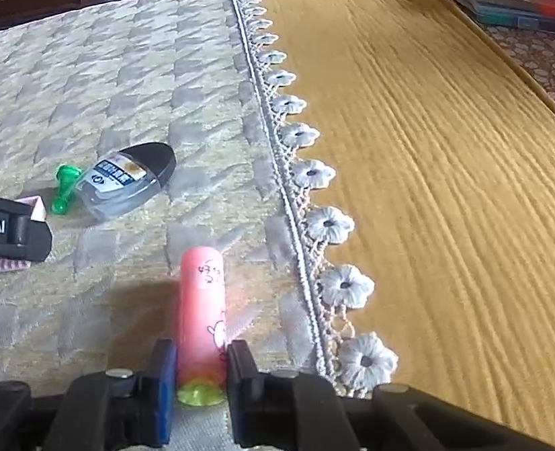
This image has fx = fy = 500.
From the camera, how far is the spot at (470, 83), in cm?
30
Guess how far the pink tube @ (203, 308) is from the lens. Report lengths in cm.
15
In three-dimensional space, how far apart are the spot at (414, 439) and the pink tube @ (203, 308), in cm?
9
distance camera the spot at (393, 436)
Report lengths in cm.
8
Which has more distance from the camera: the spot at (529, 87) or the spot at (488, 243)?
spot at (529, 87)
Say the depth of the spot at (106, 301). Report lengths in cm.
19
What's the depth to the spot at (443, 230), in cm?
21
For this image, determine the depth of the spot at (414, 439). Report lengths in cm.
7
